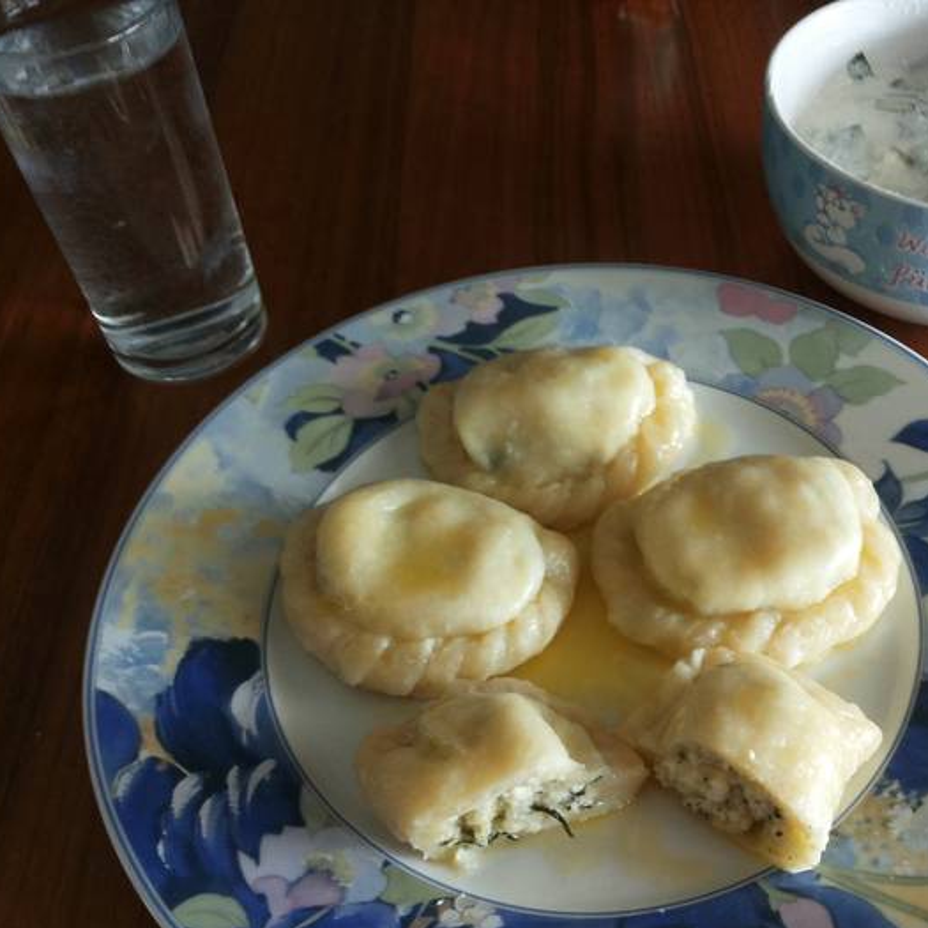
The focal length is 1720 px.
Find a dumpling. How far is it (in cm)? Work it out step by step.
Position in the image: (748, 559)
Endpoints: (593, 570), (897, 548)
Size in pixels = √((897 - 593)² + (570 - 548)²) = 305 px
Actual size ≈ 7.6 cm
Depth = focal length × actual size / size in pixels = 1720 × 7.6 / 305 = 42.9 cm
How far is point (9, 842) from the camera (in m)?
0.409
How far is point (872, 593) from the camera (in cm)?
42.9
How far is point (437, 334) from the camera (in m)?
0.494
